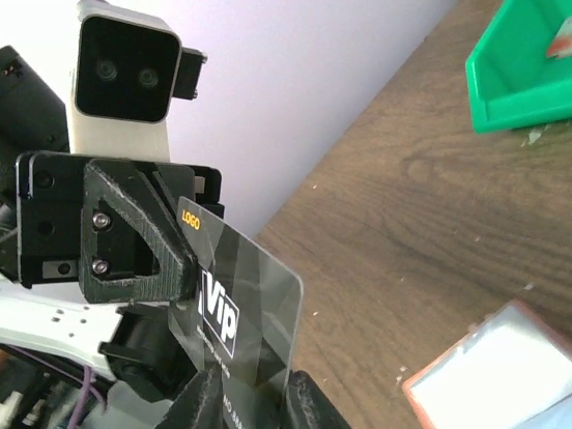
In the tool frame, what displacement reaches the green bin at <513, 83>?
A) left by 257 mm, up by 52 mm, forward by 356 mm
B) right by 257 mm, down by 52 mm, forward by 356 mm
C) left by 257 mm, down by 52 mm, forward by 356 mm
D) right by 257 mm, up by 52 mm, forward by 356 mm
D) right by 257 mm, up by 52 mm, forward by 356 mm
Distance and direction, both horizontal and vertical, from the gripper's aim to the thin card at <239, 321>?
left by 3 mm, up by 10 mm
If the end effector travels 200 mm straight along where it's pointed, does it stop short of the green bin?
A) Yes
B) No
A) Yes
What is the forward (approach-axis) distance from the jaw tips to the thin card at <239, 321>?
16 mm
